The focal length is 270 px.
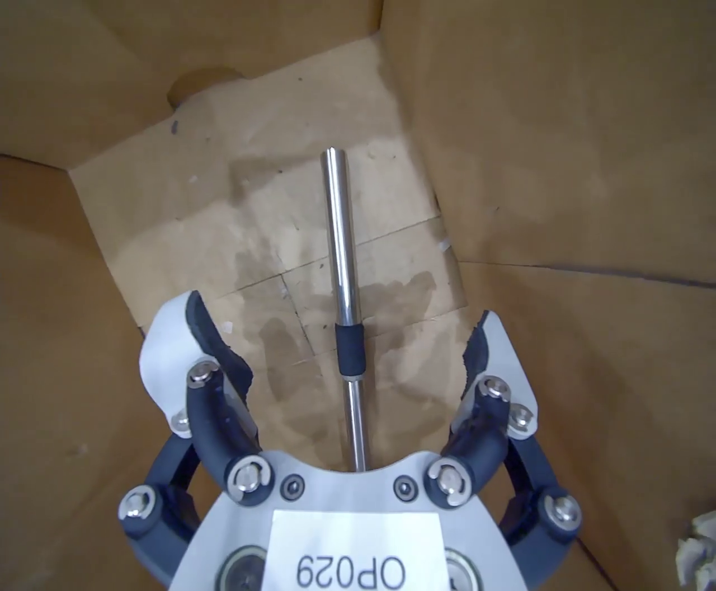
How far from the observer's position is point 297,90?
48.9 centimetres

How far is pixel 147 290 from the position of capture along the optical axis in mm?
568

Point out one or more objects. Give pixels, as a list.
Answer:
- polished steel rod (343, 240)
- black band (349, 351)

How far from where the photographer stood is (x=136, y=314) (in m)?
0.58
